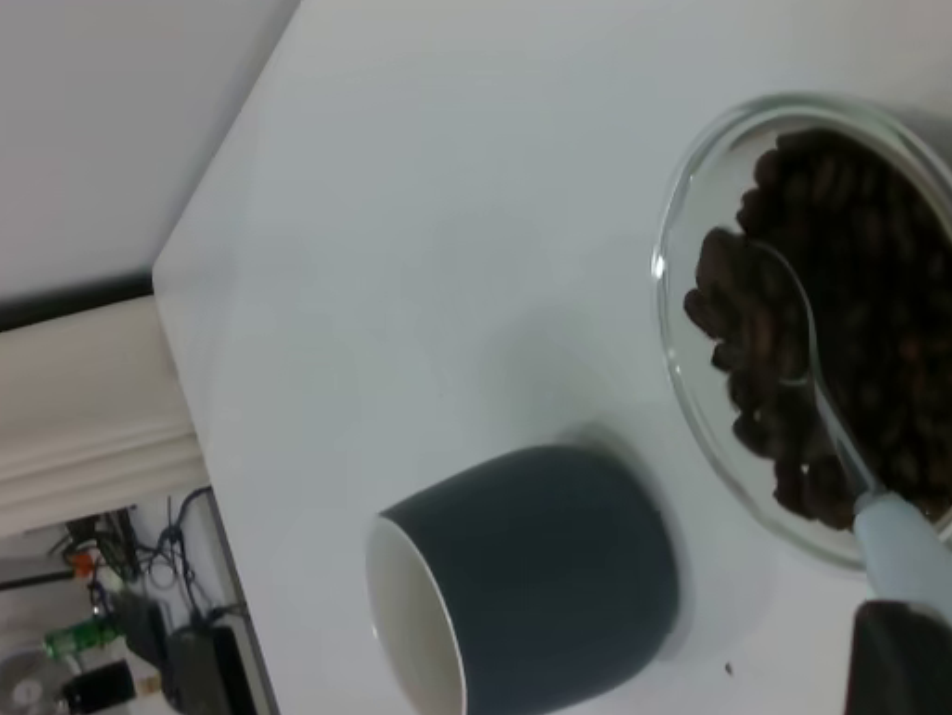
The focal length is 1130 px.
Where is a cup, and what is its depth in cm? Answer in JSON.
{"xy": [522, 589], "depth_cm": 35.6}
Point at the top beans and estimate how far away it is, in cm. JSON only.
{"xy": [893, 348], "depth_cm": 19.8}
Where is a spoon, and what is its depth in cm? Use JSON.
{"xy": [819, 403], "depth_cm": 21.4}
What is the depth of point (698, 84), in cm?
32.0
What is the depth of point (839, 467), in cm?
20.9
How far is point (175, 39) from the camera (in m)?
0.560
